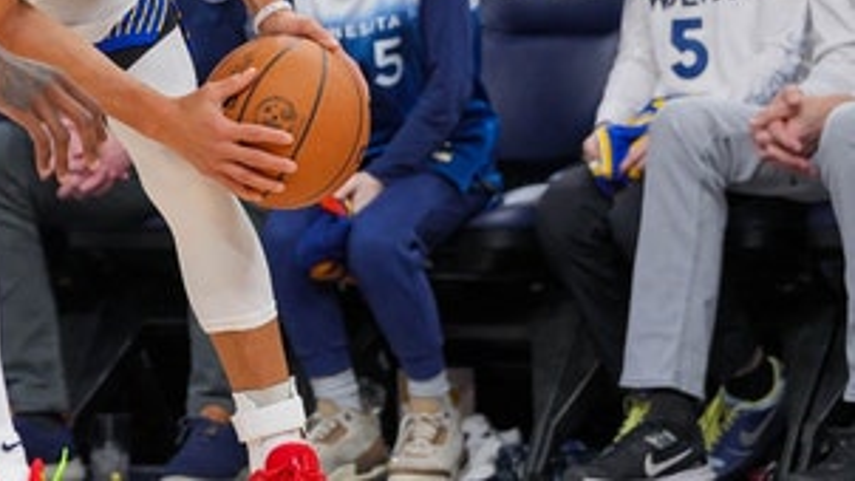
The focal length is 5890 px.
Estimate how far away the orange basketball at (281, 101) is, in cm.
1095.1
